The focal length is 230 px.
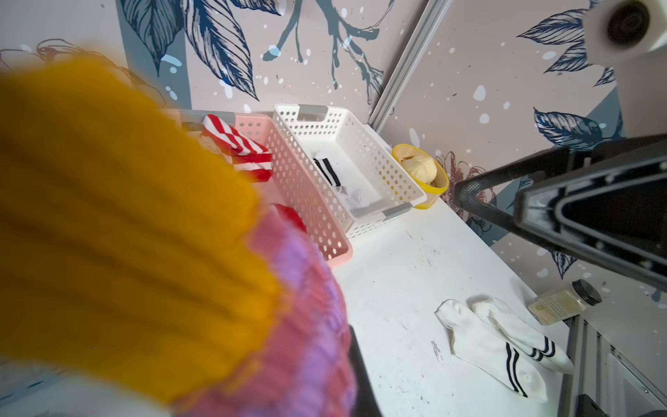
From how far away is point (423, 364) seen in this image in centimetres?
33.3

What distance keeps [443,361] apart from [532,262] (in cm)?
43.8

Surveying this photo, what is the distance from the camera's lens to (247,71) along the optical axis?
19.24 inches

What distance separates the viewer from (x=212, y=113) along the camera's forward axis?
0.372 metres

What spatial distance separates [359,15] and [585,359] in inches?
33.25

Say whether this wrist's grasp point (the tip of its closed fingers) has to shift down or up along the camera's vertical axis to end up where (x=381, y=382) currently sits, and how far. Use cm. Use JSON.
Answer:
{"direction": "down", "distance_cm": 16.1}

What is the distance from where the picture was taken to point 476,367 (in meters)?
0.363

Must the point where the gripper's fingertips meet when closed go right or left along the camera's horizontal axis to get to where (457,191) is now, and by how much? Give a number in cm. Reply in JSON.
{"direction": "right", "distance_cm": 8.4}

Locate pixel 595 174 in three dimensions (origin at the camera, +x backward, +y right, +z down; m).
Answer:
(-0.092, 0.103, -0.011)

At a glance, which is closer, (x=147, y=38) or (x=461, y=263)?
(x=147, y=38)

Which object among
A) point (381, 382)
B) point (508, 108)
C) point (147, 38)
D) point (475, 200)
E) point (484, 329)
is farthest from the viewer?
point (508, 108)

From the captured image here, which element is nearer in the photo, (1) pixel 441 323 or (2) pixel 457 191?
(2) pixel 457 191

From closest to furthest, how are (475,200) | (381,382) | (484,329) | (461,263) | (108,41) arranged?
(475,200) < (381,382) < (108,41) < (484,329) < (461,263)

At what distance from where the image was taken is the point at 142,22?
0.348m

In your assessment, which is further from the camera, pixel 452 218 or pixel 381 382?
pixel 452 218

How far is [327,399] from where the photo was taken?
0.198 ft

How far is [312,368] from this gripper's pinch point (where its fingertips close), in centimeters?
4.1

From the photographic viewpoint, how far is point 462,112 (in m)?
0.639

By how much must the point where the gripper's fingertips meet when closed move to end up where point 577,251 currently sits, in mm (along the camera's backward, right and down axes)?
(-1, 101, -32)

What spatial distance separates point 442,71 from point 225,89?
0.567m

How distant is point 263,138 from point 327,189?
6.65 inches

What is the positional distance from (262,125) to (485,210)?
38.3 cm

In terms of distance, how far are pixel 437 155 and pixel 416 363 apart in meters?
0.557

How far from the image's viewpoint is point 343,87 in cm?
68.5

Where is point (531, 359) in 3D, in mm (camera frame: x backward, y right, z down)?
(-418, 356, 261)

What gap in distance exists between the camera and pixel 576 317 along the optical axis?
555 millimetres

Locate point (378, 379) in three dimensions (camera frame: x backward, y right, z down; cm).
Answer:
(-29.8, 6.0, 20.9)
